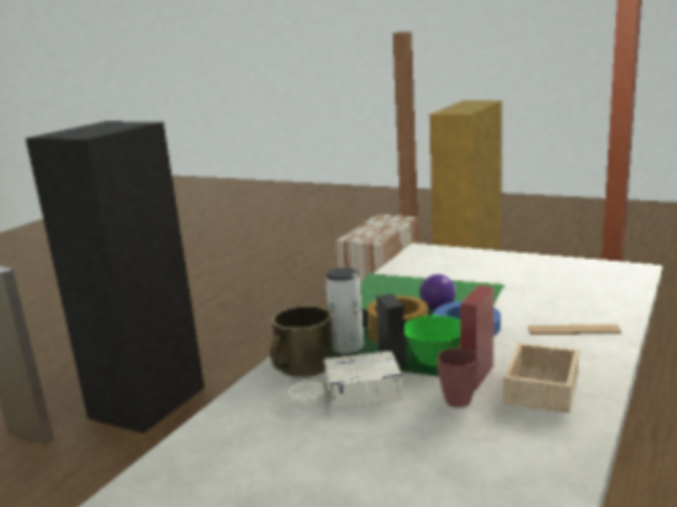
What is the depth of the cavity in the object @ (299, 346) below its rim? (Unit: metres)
0.080
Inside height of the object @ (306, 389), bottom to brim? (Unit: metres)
0.014
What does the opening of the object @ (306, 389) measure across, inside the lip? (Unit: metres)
0.049
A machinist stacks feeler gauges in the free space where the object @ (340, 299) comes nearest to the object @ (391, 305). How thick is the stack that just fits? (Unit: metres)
0.034
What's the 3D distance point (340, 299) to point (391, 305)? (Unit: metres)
0.092
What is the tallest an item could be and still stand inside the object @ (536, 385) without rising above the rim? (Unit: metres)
0.035
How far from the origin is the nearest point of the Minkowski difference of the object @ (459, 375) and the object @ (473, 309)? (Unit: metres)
0.010
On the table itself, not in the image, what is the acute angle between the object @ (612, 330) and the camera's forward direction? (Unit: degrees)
82
